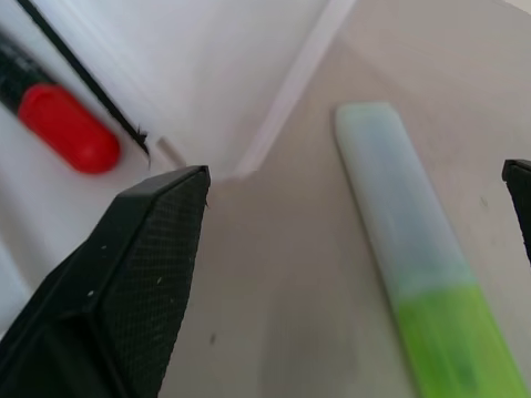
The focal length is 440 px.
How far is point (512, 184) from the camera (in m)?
0.100
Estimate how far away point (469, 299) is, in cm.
12.6
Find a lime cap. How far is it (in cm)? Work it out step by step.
Pixel: (461, 350)
Edges: (414, 379), (505, 343)
Span in the image = sqrt((505 - 414)^2 + (379 - 343)^2) = 98 px
True span ≈ 2.7 cm
Distance = focal length * true span / span in the image = 440 * 2.7 / 98 = 12.1 cm
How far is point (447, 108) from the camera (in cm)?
18.3
